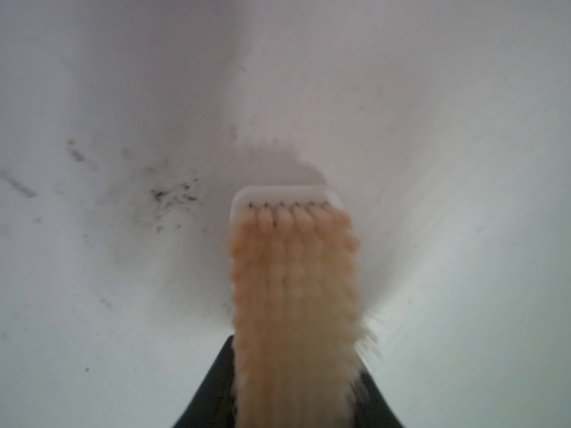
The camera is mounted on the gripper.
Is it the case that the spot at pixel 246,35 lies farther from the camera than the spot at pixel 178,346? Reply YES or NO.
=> NO
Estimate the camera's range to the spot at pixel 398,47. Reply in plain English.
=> The spot at pixel 398,47 sits 6.8 centimetres from the camera.
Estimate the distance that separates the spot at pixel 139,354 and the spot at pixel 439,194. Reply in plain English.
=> The segment joining the spot at pixel 139,354 and the spot at pixel 439,194 has a length of 14.5 centimetres.
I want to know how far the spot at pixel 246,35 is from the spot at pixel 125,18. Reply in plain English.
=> A string stretched from the spot at pixel 246,35 to the spot at pixel 125,18 would measure 3.9 centimetres.
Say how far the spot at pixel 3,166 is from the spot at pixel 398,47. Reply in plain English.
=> The Euclidean distance from the spot at pixel 3,166 to the spot at pixel 398,47 measures 14.8 centimetres.
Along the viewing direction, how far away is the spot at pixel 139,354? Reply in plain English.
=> The distance between the lens and the spot at pixel 139,354 is 11.7 centimetres.
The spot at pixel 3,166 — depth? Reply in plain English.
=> The camera depth at the spot at pixel 3,166 is 9.5 centimetres.
